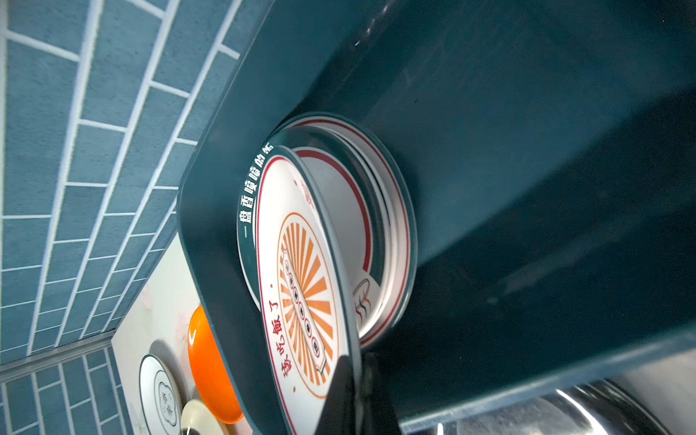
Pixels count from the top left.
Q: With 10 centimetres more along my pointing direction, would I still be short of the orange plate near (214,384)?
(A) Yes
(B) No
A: A
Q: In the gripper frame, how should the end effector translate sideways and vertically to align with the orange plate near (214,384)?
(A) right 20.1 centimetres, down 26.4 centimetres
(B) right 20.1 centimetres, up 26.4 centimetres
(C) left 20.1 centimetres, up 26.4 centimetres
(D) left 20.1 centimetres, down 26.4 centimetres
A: D
